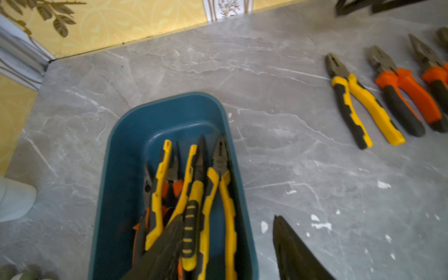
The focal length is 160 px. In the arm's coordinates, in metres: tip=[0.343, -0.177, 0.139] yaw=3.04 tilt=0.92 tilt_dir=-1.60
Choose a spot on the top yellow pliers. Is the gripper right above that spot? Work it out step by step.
Top yellow pliers: pixel (220, 164)
Spot straight below the gripper: (234, 219)
Error right in the picture ~ -0.019 m
Error up in the picture ~ 0.066 m
Picture right, in the arm's axes = (cos(yaw), sin(yaw)) = (cos(3.04), sin(3.04)) = (-0.995, 0.101)
Picture up, in the arm's axes = (-sin(yaw), cos(yaw)) = (-0.101, -0.995)
Move = error right * picture right + error up * picture up = -0.019 * (-0.995, 0.101) + 0.066 * (-0.101, -0.995) = (0.012, -0.068) m
Target = tip + move = (0.343, -0.177) + (0.012, -0.068) = (0.355, -0.245) m
Length of the move = sqrt(0.012**2 + (-0.068)**2) = 0.069 m
Lined up (within 0.02 m)? 0.069 >= 0.02, so no
